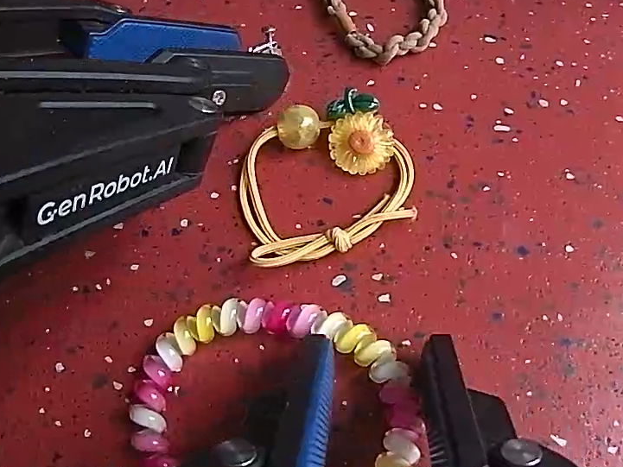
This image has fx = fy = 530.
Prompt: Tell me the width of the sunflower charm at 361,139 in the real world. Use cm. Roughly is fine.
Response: I'd estimate 2 cm.

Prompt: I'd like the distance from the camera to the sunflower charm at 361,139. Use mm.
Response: The sunflower charm at 361,139 sits about 153 mm away.

